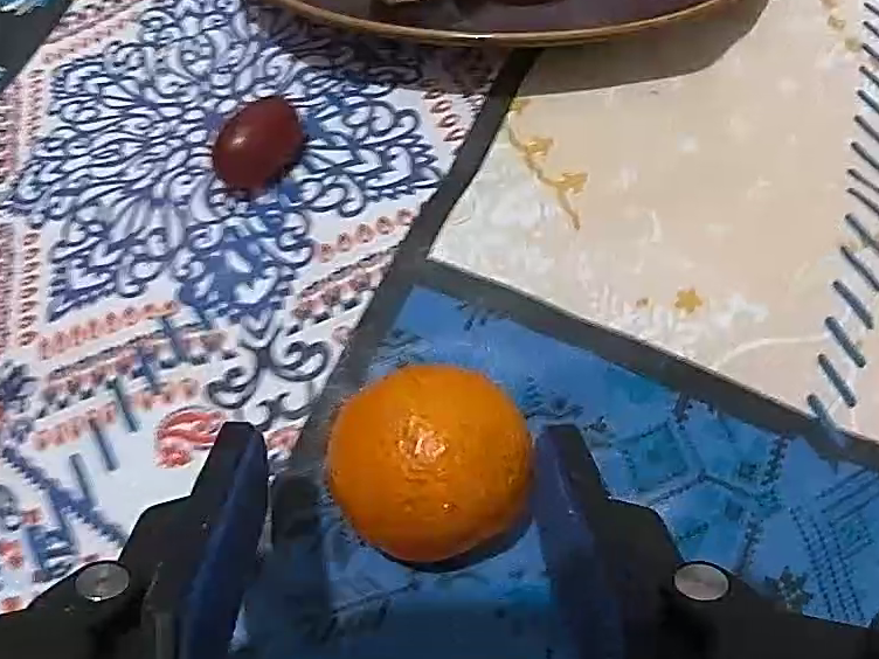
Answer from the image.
**Seen from the camera, does the mandarin at 430,464 have to move closer or farther to get over to the brown plate at 648,11?**
farther

**In this photo, with respect to the brown plate at 648,11, does the small dark red fruit at 258,139 appear left or right?**
left

**With the small dark red fruit at 258,139 as the destination, does the mandarin at 430,464 travel closer to the camera or farther from the camera?**
farther

**Do you think the mandarin at 430,464 is too wide for the gripper fingers if they open to 20 millimeters? Answer yes or no.**
yes

**Toward which side of the frame must the mandarin at 430,464 be moved to get to the brown plate at 648,11? Say left or right.**
right

**Is the width of the small dark red fruit at 258,139 too great for fingers that open to 60 millimeters? Answer yes or no.**
no

**The mandarin at 430,464 stays where it is. Does the brown plate at 648,11 need to move up or down in the image to get there?**
down

